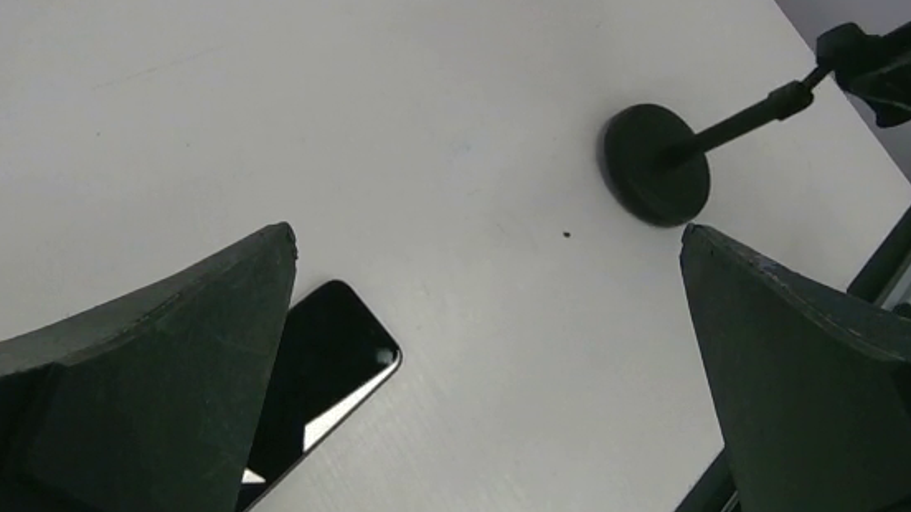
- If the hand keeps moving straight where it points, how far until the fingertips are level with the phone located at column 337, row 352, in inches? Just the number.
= 3.1
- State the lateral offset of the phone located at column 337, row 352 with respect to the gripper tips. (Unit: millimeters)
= 93 to the left
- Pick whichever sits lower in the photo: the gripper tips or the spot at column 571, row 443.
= the spot at column 571, row 443
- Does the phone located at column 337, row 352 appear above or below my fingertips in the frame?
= below
